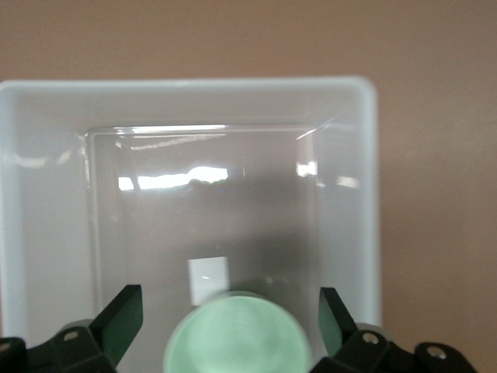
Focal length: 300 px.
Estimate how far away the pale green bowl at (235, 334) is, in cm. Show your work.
Physical span: about 12.0 cm
Opposite edges: (172, 334), (304, 334)
Apparent span = 304 - 172 = 132 px
Depth = focal length * physical span / apparent span = 300 * 12.0 / 132 = 27.3 cm
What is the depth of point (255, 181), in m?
0.30
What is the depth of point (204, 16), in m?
0.29
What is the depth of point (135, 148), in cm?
28.8
